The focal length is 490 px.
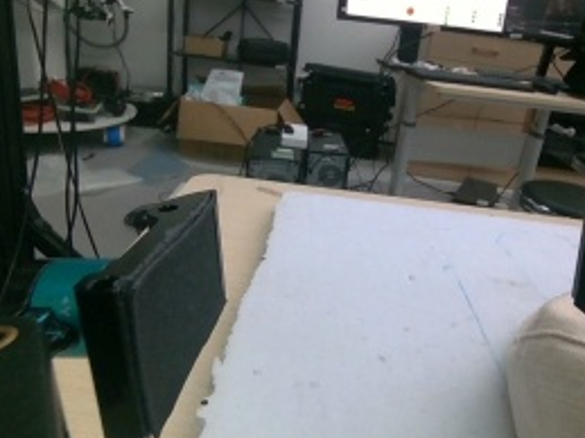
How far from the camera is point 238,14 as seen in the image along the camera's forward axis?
306.7 centimetres

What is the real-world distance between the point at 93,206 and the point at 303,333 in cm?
185.0

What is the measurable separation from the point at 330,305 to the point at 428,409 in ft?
0.280

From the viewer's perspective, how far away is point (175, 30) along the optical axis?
3084 mm

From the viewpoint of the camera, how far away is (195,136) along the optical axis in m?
2.544

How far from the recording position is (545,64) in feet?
6.152

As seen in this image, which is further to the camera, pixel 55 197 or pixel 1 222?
pixel 55 197

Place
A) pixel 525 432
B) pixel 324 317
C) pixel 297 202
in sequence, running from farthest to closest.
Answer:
pixel 297 202
pixel 324 317
pixel 525 432

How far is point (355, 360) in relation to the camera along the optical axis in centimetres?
23.9

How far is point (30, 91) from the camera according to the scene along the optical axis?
8.153ft

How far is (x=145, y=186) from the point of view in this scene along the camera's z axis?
7.155 ft

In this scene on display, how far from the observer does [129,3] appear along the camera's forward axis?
2.995m

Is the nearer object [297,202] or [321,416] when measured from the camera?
[321,416]

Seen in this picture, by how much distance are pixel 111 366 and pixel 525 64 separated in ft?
9.128

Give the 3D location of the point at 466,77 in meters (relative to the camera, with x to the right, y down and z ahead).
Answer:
(0.575, -0.467, 1.546)

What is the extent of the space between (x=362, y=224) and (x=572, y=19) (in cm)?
182.2

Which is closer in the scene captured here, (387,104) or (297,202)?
(297,202)

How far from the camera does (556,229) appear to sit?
16.74 inches

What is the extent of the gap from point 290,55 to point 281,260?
272.2 centimetres

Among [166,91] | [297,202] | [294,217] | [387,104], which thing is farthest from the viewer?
[166,91]

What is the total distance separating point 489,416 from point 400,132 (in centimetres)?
175.8

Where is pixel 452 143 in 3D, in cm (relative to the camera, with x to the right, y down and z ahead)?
(67.5, -31.8, 198.7)

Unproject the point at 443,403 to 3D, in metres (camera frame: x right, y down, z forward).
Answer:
(0.068, 0.083, 0.217)
